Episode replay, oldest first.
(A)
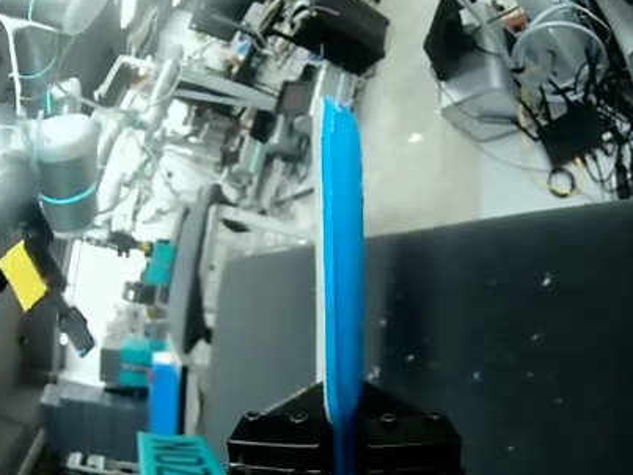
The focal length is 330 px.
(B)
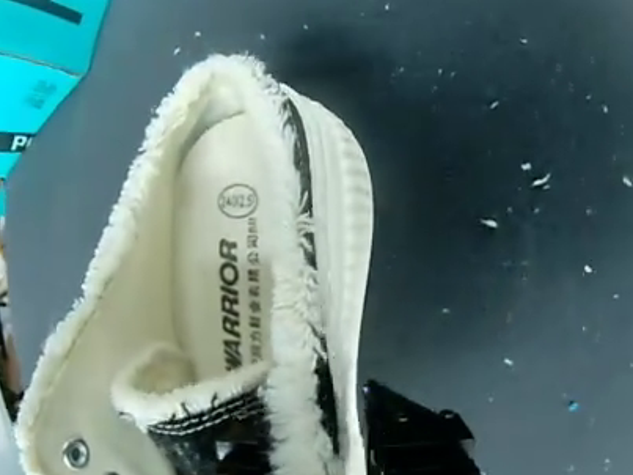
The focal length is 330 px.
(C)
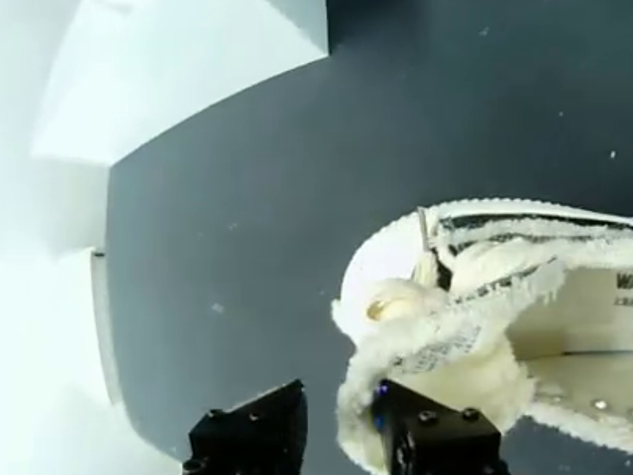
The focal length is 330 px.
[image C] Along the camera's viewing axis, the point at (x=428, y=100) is 20.4 cm out.
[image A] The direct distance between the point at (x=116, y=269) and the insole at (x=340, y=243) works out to 537.0 cm.
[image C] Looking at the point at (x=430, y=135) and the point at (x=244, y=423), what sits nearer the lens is the point at (x=244, y=423).
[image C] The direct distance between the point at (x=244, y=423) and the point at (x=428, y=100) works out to 21.4 cm.
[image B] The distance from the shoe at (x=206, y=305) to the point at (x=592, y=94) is 16.5 cm.
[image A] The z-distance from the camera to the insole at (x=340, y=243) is 8.2 cm.
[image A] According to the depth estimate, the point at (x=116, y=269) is 445.2 cm from the camera.
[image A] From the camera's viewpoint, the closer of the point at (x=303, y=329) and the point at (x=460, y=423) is the point at (x=460, y=423).
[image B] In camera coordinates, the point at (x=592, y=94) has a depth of 8.5 cm.
